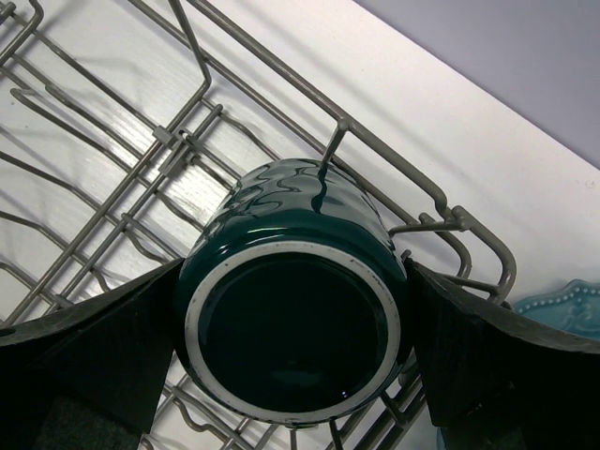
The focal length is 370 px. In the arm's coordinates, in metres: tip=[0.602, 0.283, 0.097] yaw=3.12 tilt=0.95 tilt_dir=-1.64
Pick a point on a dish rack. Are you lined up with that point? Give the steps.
Dish rack: at (180, 152)
Spot straight below the gripper: (294, 268)
Offset right in the image ≈ -0.065 m
Offset up in the image ≈ 0.065 m
Image right, in the arm's axes = (cos(yaw), sin(yaw)) = (cos(3.12), sin(3.12)) = (-1.000, 0.022)
Image up, in the arm's axes = (-sin(yaw), cos(yaw)) = (-0.022, -1.000)
Move = offset right × image right + offset up × image up = -0.065 × (-1.000, 0.022) + 0.065 × (-0.022, -1.000) = (0.064, -0.066) m
New position = tip + move = (0.602, 0.283) + (0.064, -0.066) = (0.666, 0.217) m
Distance to move = √(0.064² + (-0.066)²) = 0.092 m
Lined up (within 0.02 m)? 0.092 ≥ 0.02, so no
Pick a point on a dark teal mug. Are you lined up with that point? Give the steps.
Dark teal mug: at (291, 305)
Spot straight below the gripper: (294, 268)
Offset right in the image ≈ -0.002 m
Offset up in the image ≈ -0.009 m
Image right, in the arm's axes = (cos(yaw), sin(yaw)) = (cos(3.12), sin(3.12)) = (-1.000, 0.022)
Image up, in the arm's axes = (-sin(yaw), cos(yaw)) = (-0.022, -1.000)
Move = offset right × image right + offset up × image up = -0.002 × (-1.000, 0.022) + (-0.009) × (-0.022, -1.000) = (0.002, 0.009) m
New position = tip + move = (0.602, 0.283) + (0.002, 0.009) = (0.604, 0.292) m
Distance to move = √(0.002² + 0.009²) = 0.009 m
Lined up (within 0.02 m)? 0.009 < 0.02, so yes
